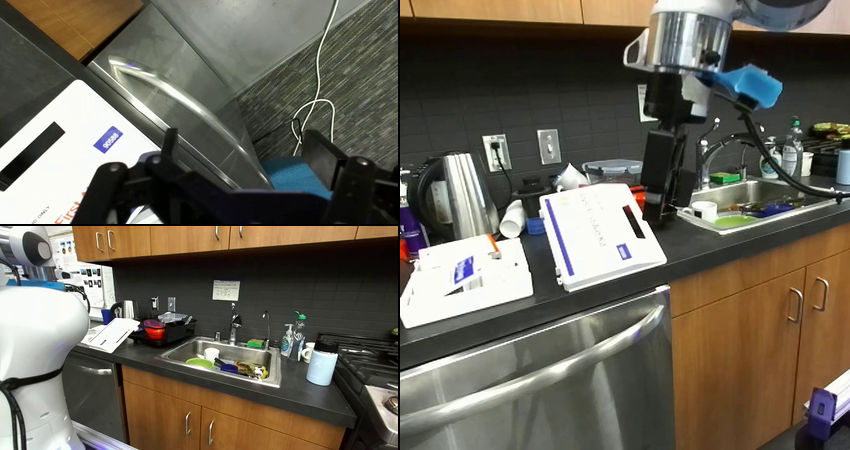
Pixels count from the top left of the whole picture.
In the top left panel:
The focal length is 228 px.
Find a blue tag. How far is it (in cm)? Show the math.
Location: (108, 139)
Edges: (98, 149), (118, 129)
Span in pixels = sqrt((118 - 98)^2 + (149 - 129)^2) = 28 px
True span ≈ 3.7 cm
Distance from the camera = focal length * true span / span in pixels = 228 * 3.7 / 28 = 30.1 cm
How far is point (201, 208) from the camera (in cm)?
7.9
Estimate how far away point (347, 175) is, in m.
0.10
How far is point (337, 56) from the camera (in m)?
1.25
